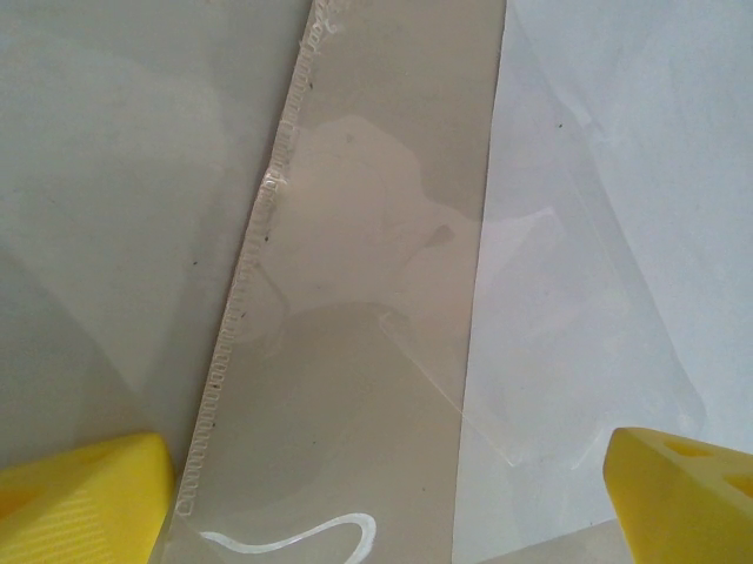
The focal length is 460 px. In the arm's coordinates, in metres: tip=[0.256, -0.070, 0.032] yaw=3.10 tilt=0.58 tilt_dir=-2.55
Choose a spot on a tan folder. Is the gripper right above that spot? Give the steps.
Tan folder: pixel (377, 236)
Where the gripper would land: (349, 421)
Gap right in the image: about 0.007 m
Gap up in the image: about 0.043 m
Image right, in the arm's axes = (cos(yaw), sin(yaw)) = (cos(3.10), sin(3.10)) = (-0.999, 0.042)
Image up, in the arm's axes = (-sin(yaw), cos(yaw)) = (-0.042, -0.999)
Move = gap right * image right + gap up * image up = 0.007 * (-0.999, 0.042) + 0.043 * (-0.042, -0.999) = (-0.009, -0.043) m
Goal = tip + move = (0.256, -0.070) + (-0.009, -0.043) = (0.247, -0.113) m
Length of the move = sqrt((-0.009)^2 + (-0.043)^2) = 0.044 m
Lined up (within 0.02 m)? 0.044 >= 0.02, so no
